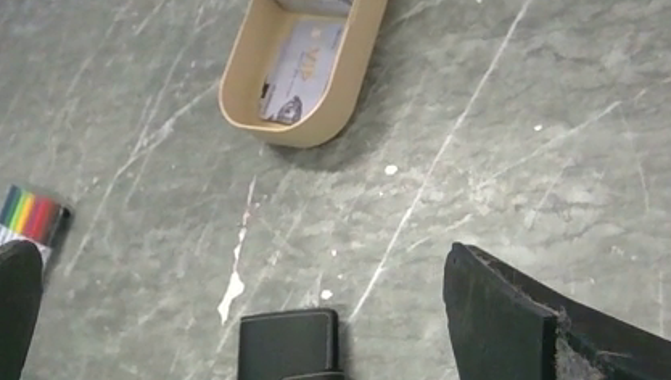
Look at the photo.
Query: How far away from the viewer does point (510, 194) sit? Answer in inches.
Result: The camera is 17.0 inches from point (510, 194).
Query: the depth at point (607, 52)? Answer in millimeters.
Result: It's 430 millimeters away.
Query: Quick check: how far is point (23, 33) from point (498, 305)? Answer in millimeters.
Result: About 818 millimeters apart.
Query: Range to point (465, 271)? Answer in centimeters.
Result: I'd say 13.4 centimeters.
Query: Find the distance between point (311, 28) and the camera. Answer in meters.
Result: I'd estimate 0.549 meters.
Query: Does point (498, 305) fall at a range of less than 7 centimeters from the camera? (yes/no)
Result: no
